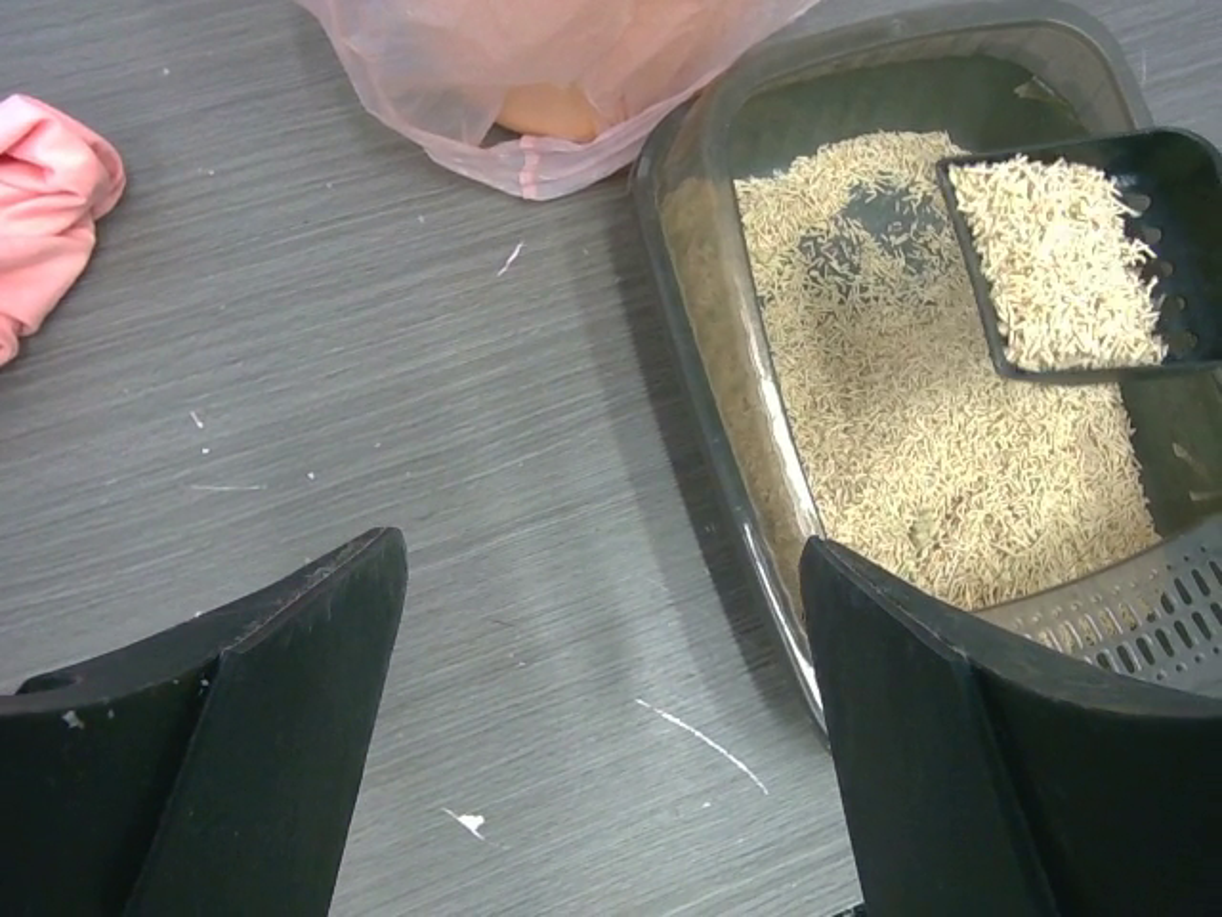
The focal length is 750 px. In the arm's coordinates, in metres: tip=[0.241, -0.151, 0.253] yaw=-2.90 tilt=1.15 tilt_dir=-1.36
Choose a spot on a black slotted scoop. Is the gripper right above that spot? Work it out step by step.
Black slotted scoop: pixel (1165, 170)
Where the gripper would land: (564, 621)
Gap right in the picture: about 0.236 m
Gap up in the picture: about 0.175 m
Picture right, in the arm's axes = (cos(yaw), sin(yaw)) = (cos(-2.90), sin(-2.90)) = (-0.971, -0.239)
Picture up, in the arm's axes = (-sin(yaw), cos(yaw)) = (0.239, -0.971)
Move = gap right * picture right + gap up * picture up = 0.236 * (-0.971, -0.239) + 0.175 * (0.239, -0.971) = (-0.187, -0.226) m
Goal = tip + move = (0.241, -0.151) + (-0.187, -0.226) = (0.054, -0.377) m
Length of the move = sqrt((-0.187)^2 + (-0.226)^2) = 0.293 m
Lined up (within 0.02 m)? 0.293 >= 0.02, so no
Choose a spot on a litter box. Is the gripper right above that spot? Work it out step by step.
Litter box: pixel (1024, 71)
Where the gripper would land: (564, 621)
Gap right in the picture: about 0.229 m
Gap up in the picture: about 0.278 m
Picture right, in the arm's axes = (cos(yaw), sin(yaw)) = (cos(-2.90), sin(-2.90)) = (-0.971, -0.239)
Picture up, in the arm's axes = (-sin(yaw), cos(yaw)) = (0.239, -0.971)
Move = gap right * picture right + gap up * picture up = 0.229 * (-0.971, -0.239) + 0.278 * (0.239, -0.971) = (-0.156, -0.325) m
Goal = tip + move = (0.241, -0.151) + (-0.156, -0.325) = (0.085, -0.476) m
Length of the move = sqrt((-0.156)^2 + (-0.325)^2) = 0.361 m
Lined up (within 0.02 m)? 0.361 >= 0.02, so no
